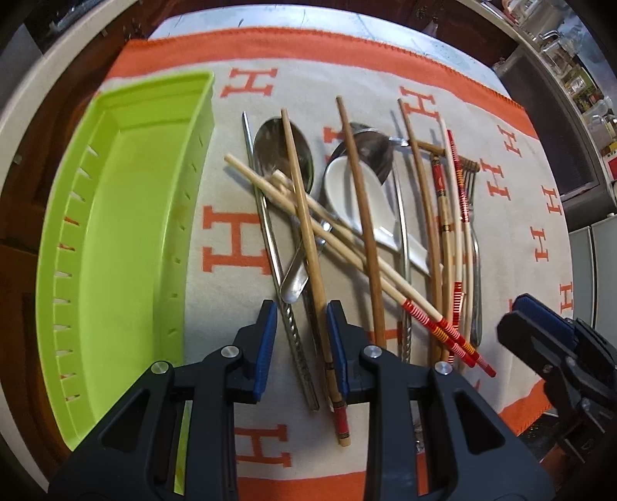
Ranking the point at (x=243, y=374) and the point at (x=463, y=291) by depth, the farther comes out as the point at (x=463, y=291).
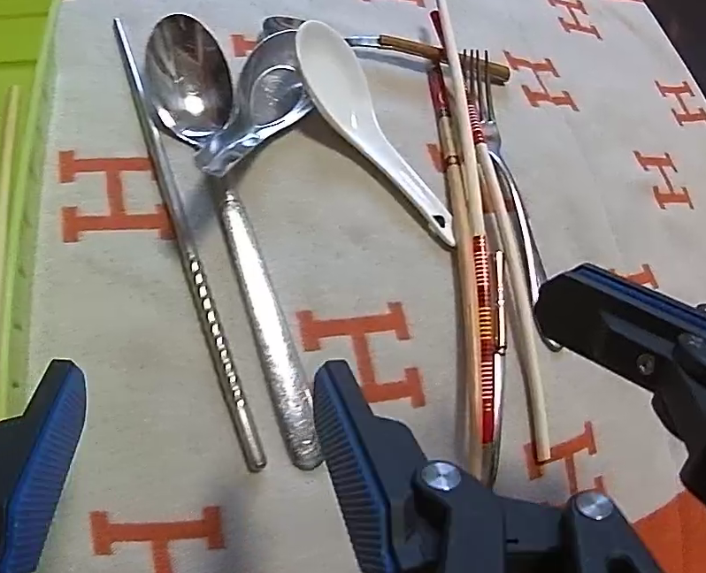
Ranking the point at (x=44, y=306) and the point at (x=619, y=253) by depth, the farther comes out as the point at (x=619, y=253).
